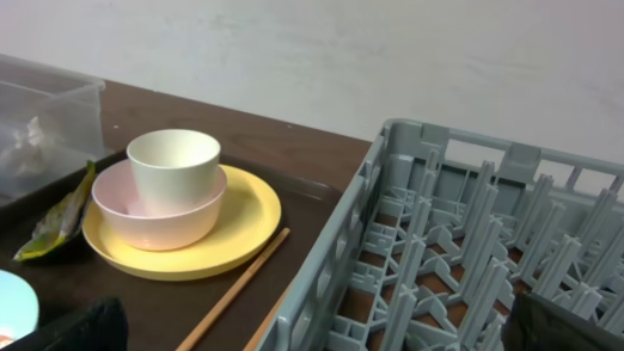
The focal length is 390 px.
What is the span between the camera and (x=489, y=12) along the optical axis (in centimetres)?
50.2

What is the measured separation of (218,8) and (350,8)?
217 millimetres

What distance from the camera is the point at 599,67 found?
487 mm

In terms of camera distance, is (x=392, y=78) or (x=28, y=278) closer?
(x=28, y=278)

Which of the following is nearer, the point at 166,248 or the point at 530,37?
the point at 166,248

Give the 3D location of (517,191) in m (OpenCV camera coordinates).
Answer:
(0.227, 0.018, 0.429)

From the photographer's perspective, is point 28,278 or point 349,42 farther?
point 349,42

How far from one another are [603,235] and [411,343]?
9.87 inches

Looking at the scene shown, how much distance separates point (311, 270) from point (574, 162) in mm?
341

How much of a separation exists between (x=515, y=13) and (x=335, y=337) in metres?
0.457

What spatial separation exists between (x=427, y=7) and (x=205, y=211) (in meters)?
0.401

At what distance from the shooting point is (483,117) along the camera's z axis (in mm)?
557

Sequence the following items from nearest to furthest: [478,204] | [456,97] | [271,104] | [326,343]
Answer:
[326,343] → [478,204] → [456,97] → [271,104]

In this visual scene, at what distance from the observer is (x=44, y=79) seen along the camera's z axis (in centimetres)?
46.3

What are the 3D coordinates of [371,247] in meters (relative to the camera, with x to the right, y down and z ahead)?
(0.058, 0.071, 0.377)

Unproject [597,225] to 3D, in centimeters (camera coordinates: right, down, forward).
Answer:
(27.8, 4.8, 37.4)

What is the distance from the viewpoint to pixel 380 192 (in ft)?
1.484

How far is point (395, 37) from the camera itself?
552 mm

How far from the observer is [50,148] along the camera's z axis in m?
0.392

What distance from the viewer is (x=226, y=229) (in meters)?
0.381

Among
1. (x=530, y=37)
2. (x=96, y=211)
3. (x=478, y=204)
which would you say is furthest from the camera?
(x=530, y=37)

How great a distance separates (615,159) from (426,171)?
298 millimetres

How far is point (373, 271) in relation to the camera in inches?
13.61
